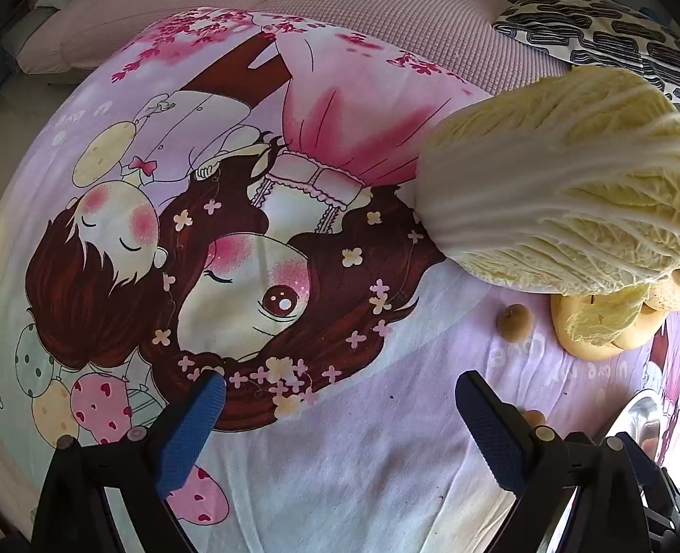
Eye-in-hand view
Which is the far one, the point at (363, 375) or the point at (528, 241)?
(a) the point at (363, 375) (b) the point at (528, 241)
a
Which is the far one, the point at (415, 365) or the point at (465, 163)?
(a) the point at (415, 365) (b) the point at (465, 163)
a
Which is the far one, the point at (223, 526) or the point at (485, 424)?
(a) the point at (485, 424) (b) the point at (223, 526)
b
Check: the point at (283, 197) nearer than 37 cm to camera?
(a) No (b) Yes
b
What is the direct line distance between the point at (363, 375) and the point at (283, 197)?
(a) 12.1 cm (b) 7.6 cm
a
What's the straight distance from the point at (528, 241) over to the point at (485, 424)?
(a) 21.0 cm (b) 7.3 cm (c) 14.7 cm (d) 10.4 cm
b
